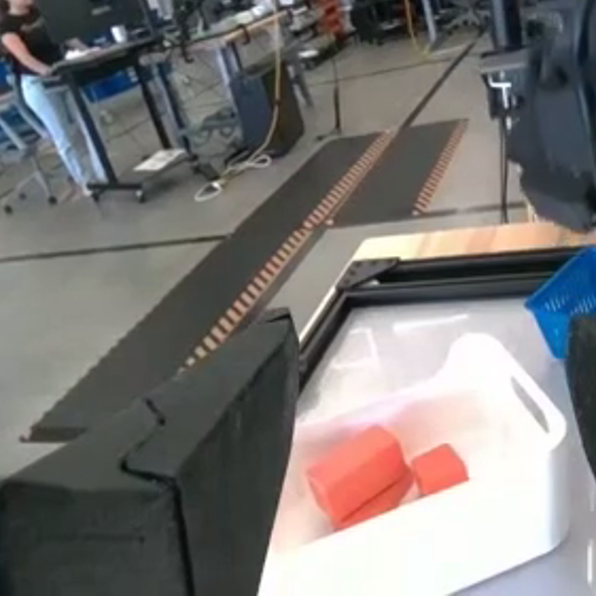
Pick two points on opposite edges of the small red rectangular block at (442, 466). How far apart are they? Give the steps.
True size ≈ 3.4 cm
Opposite edges: (414, 478), (461, 459)
Size in pixels = √((461 - 414)² + (478 - 459)²) = 51 px
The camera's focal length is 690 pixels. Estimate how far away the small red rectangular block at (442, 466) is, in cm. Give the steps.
Distance from the camera = focal length × true size / size in pixels = 690 × 3.4 / 51 = 46.0 cm
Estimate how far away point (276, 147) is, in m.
4.314
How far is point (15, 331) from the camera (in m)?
2.927
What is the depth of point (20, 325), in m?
2.990
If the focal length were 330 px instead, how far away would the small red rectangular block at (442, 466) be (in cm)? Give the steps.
Distance from the camera = focal length × true size / size in pixels = 330 × 3.4 / 51 = 22.0 cm
